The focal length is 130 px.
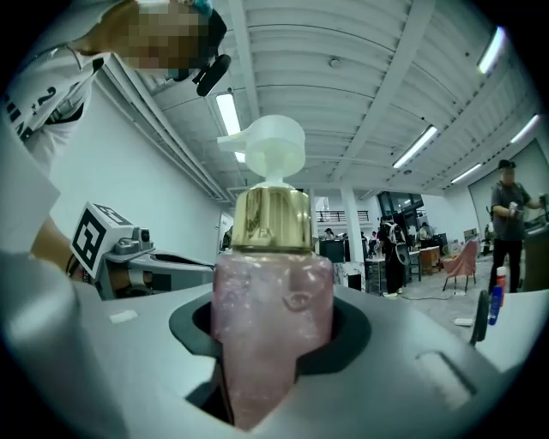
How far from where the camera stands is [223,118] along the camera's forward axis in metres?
1.259

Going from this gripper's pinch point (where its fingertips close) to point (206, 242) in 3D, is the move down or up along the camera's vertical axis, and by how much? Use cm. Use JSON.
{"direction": "down", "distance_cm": 59.0}

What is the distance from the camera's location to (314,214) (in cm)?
303.5

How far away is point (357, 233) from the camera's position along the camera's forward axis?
2.583 m

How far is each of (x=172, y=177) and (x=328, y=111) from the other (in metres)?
2.781

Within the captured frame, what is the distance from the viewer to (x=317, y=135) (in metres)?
1.900

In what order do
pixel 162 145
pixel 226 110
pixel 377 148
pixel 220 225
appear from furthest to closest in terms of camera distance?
pixel 220 225 → pixel 377 148 → pixel 162 145 → pixel 226 110

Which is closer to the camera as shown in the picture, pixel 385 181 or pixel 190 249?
pixel 190 249

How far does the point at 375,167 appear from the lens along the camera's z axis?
2.519 meters

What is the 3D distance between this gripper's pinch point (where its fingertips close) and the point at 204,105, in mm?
2178

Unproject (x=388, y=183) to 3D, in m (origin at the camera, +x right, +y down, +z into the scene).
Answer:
(3.292, -0.984, 2.958)

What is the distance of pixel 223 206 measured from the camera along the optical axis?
4.138 m

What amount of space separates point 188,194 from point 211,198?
885mm

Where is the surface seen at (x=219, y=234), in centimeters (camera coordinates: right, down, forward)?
(-166.1, 52.8, 377.4)

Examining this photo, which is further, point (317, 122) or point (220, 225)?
point (220, 225)

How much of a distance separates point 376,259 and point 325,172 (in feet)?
7.562

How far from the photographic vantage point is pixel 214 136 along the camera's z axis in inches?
72.81

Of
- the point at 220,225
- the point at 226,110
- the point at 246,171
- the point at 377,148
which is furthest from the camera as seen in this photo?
the point at 220,225

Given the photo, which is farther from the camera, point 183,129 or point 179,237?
point 179,237

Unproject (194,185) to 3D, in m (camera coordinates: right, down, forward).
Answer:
(-1.797, -0.717, 2.637)

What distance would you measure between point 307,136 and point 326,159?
2.534 ft

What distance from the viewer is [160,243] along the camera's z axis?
5.556 feet

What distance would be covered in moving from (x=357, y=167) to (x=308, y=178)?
47.74 inches

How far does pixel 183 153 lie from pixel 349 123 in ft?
8.848

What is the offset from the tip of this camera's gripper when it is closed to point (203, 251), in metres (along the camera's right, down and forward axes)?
(-1.726, 0.803, 2.836)

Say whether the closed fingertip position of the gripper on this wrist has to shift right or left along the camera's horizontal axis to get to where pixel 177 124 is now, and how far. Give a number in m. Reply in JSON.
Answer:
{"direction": "left", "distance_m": 1.490}

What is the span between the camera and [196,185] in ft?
9.006
